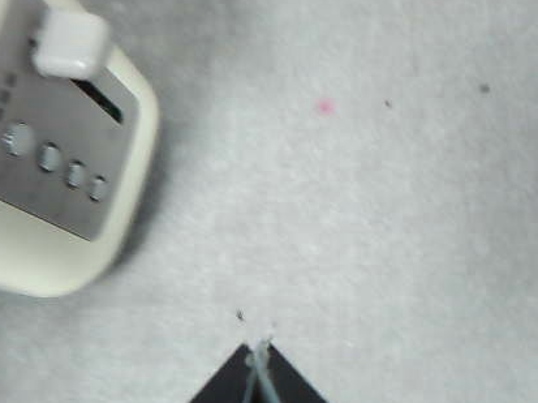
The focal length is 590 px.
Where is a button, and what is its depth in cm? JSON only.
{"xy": [72, 44], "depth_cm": 22.7}
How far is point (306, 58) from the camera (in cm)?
35.9
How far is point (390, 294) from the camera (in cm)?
31.2
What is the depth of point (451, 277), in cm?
30.6
